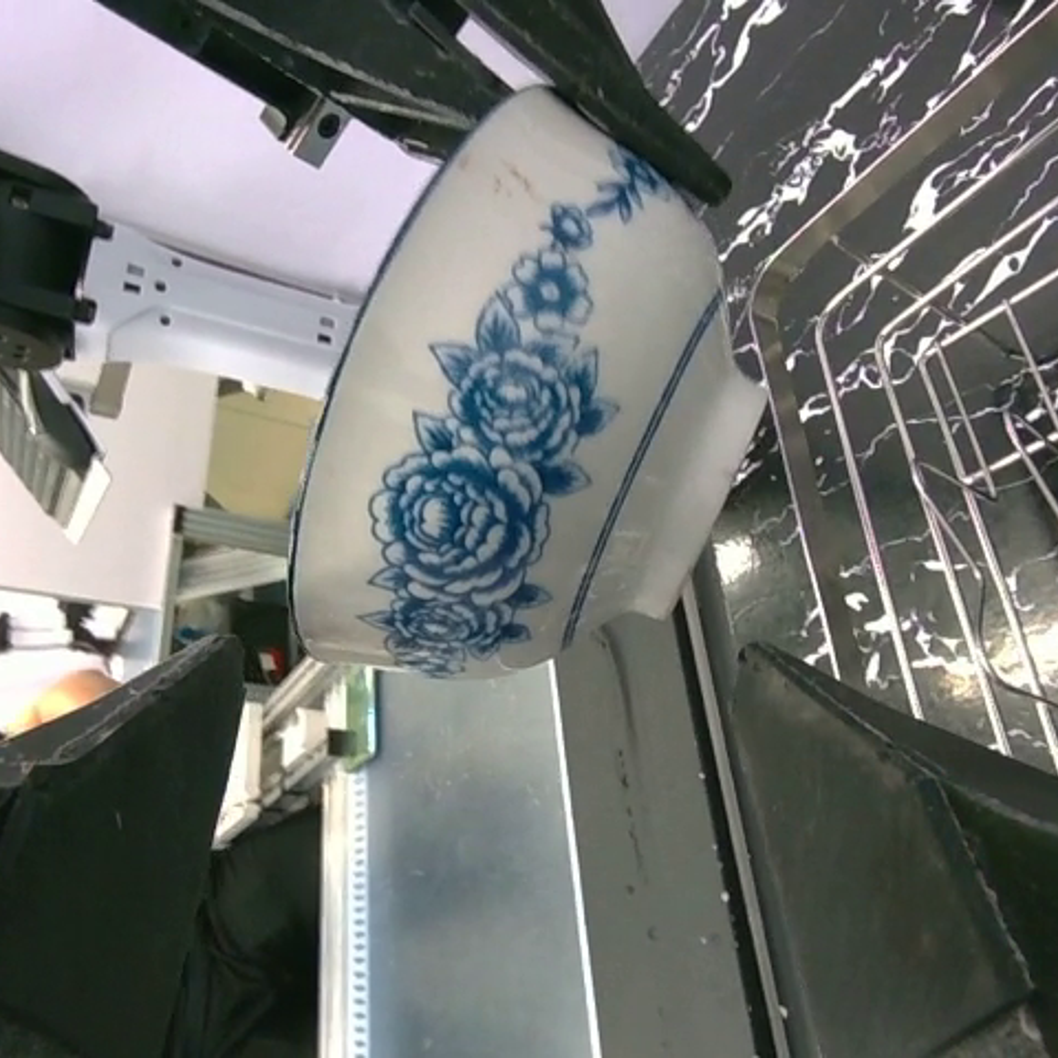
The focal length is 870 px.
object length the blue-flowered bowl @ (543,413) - 9.2 cm
